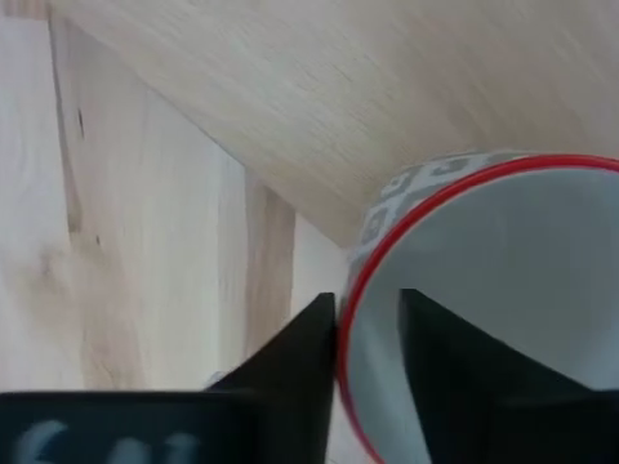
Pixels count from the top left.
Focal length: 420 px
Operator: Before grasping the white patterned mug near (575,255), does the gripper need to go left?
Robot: No
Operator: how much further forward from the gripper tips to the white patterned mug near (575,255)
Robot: 0.4 in
